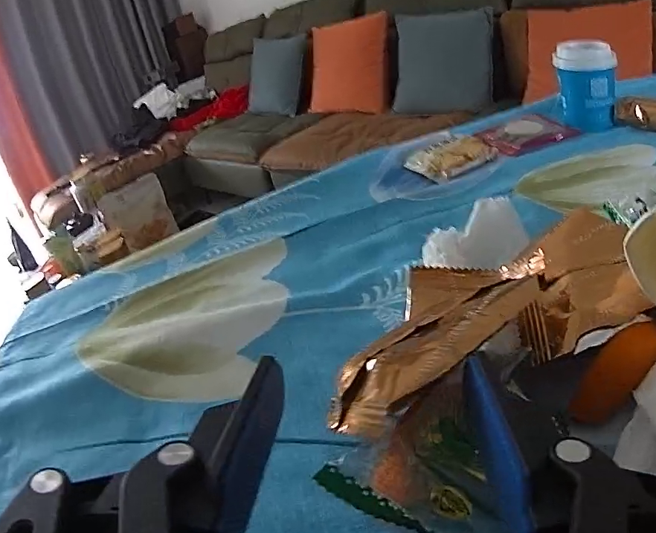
Give the depth of the spot at 216,88 relative to the camera. Round it. Around 2.7 m.
Give the 3D distance separating the spot at 10,38 and the spot at 216,88. Round it. Around 1.8 m.
Need depth of the spot at 143,147 from the camera. Round it. Around 2.4 m.
Guess how far the spot at 159,7 is from the lens. Round it. Around 3.2 m.
Compared with the spot at 399,319, is the spot at 437,394 farther from the camera? Yes or no? No.
depth check: the spot at 240,477 vs the spot at 10,38, which is farther The spot at 10,38.
